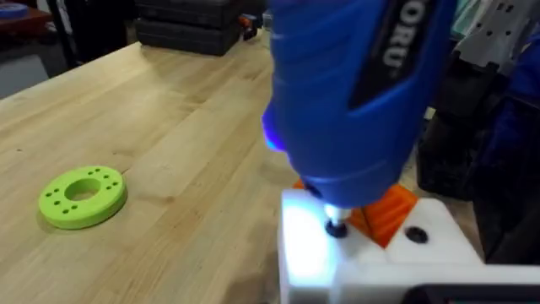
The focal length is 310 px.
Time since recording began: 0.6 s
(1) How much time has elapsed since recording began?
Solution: 0.6 s
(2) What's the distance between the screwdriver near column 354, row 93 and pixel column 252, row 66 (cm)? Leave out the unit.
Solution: 67.5
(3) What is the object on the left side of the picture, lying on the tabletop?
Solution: A green ring with small holes
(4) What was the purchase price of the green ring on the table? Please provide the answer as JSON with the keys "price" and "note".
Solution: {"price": null, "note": "The price cannot be determined from the photo."}
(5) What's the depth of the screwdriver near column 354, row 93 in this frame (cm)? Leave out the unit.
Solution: 9.9
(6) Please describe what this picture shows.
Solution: The picture shows a blue power tool in front of white and orange parts, with a wooden tabletop and a green ring beside it.
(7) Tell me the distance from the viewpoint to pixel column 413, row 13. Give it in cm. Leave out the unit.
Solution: 9.1
